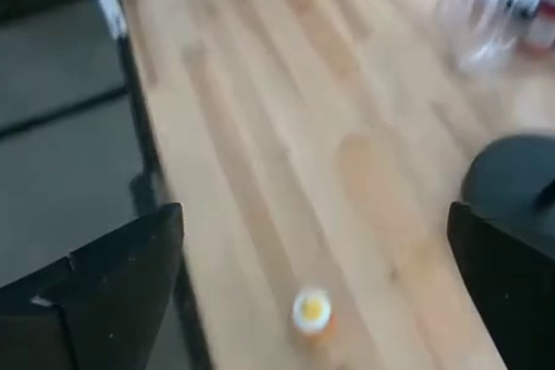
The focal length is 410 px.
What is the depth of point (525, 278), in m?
0.084
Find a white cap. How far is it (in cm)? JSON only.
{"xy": [312, 303], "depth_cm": 28.8}
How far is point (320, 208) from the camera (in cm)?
43.3
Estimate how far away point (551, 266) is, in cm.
7.7
